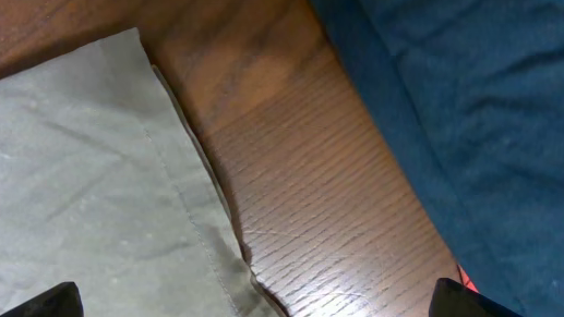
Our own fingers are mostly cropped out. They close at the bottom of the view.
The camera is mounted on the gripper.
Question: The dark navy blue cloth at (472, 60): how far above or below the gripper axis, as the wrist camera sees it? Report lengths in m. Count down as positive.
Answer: -0.055

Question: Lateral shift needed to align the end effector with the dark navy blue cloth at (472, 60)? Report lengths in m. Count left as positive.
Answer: -0.100

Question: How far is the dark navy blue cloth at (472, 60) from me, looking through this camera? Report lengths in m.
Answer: 0.160

